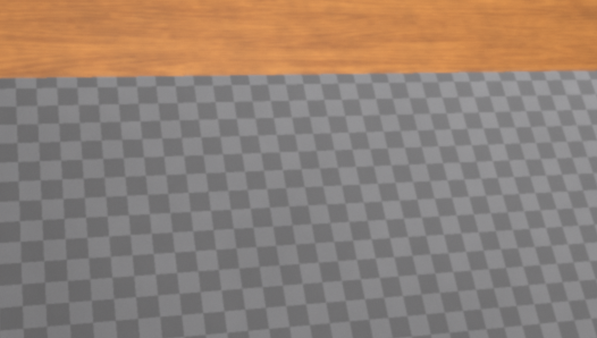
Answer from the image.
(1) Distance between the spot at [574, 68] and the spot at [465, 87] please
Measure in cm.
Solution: 127.7 centimetres
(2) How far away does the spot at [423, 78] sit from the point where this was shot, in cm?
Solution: 46.5 centimetres
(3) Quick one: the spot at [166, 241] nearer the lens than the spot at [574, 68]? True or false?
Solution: true
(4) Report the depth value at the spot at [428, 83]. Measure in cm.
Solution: 46.4 centimetres
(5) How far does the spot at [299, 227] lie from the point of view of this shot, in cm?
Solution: 40.6 centimetres
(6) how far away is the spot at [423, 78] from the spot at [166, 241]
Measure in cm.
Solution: 17.4 centimetres
